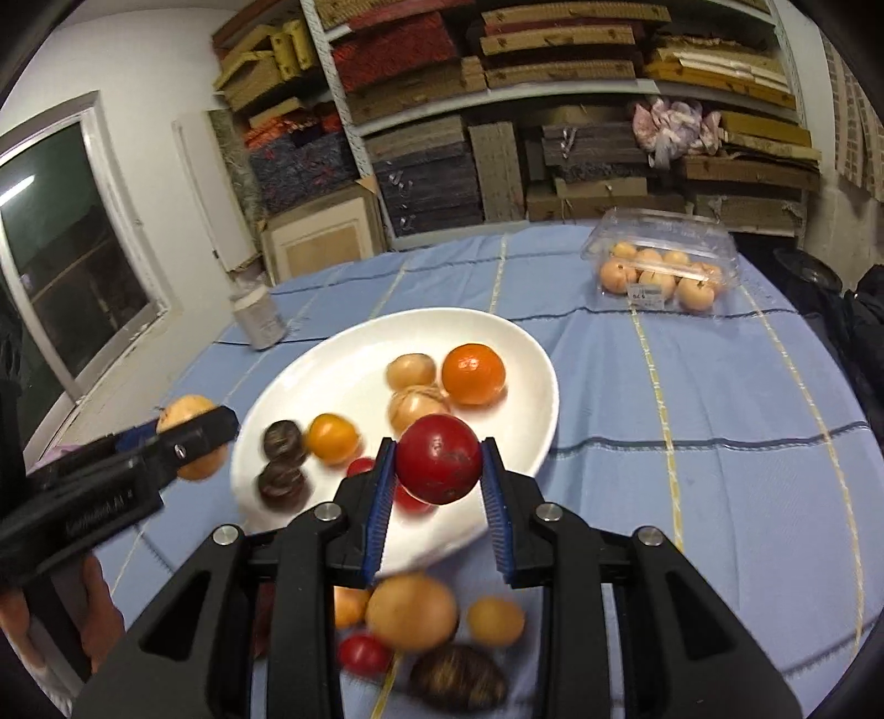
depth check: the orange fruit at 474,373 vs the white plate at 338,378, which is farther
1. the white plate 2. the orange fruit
1
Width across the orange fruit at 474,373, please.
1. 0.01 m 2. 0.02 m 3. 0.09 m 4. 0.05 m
4
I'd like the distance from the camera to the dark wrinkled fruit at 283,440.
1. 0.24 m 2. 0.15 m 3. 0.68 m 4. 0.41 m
1
